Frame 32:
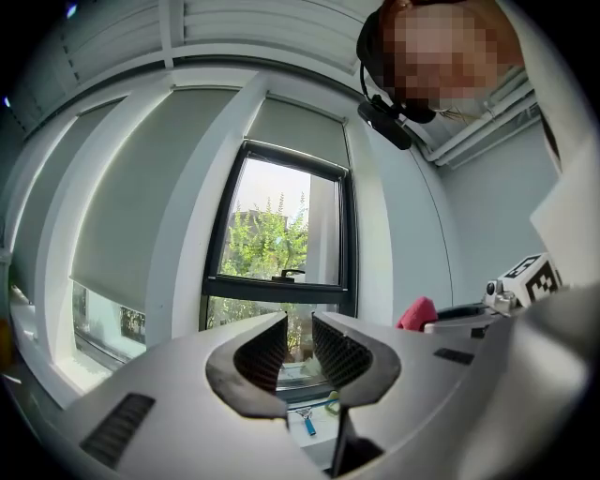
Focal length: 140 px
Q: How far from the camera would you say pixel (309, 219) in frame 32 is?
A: 92.3 cm
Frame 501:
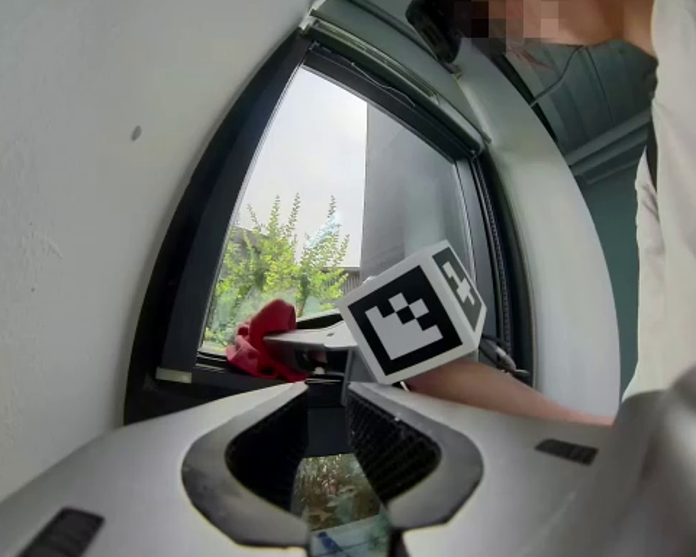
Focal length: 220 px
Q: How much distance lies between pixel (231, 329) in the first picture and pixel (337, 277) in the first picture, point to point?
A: 79.9 cm
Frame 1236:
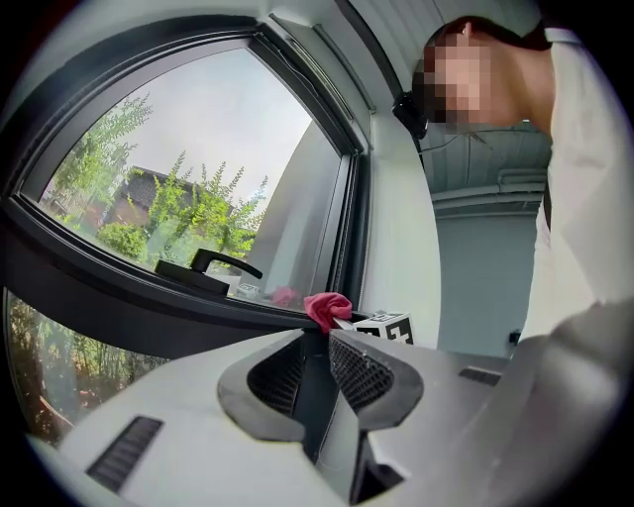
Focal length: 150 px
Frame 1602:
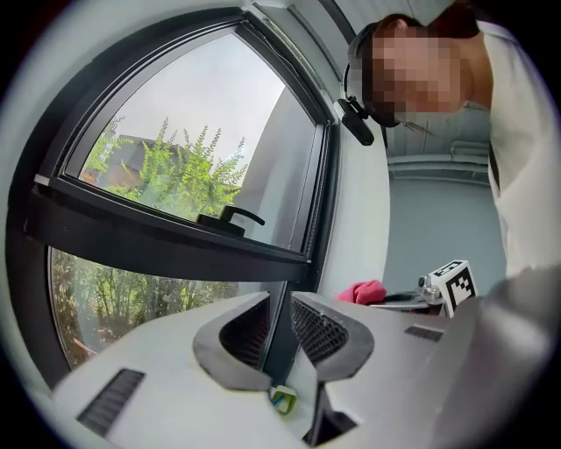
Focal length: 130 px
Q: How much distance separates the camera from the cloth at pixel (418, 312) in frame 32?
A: 13.4 cm
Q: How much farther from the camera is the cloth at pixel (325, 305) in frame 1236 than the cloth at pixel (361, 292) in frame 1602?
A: 18.1 cm
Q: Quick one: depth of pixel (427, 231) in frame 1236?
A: 37.9 cm
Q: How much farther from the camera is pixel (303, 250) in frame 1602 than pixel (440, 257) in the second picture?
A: 38.2 cm
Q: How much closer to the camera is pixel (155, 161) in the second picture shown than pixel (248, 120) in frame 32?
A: 59.0 cm
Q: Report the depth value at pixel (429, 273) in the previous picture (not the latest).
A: 33.9 cm
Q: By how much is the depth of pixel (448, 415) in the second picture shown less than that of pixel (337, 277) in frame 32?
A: 73.6 cm
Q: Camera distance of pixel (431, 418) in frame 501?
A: 6.9 cm
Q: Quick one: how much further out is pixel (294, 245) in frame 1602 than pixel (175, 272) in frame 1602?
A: 35.2 cm
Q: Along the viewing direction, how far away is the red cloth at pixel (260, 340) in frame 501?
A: 21.4 cm
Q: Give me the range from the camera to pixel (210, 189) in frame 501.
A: 19.6 cm
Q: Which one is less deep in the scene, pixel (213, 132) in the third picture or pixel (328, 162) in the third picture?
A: pixel (213, 132) in the third picture
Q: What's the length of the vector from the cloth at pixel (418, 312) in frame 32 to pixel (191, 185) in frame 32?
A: 58.4 cm
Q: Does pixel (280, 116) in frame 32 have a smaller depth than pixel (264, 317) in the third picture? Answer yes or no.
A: no
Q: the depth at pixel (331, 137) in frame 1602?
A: 60.4 cm
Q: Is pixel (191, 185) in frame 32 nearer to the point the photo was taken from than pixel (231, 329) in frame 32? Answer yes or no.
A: no
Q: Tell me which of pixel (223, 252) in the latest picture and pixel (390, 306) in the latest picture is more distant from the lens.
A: pixel (223, 252) in the latest picture
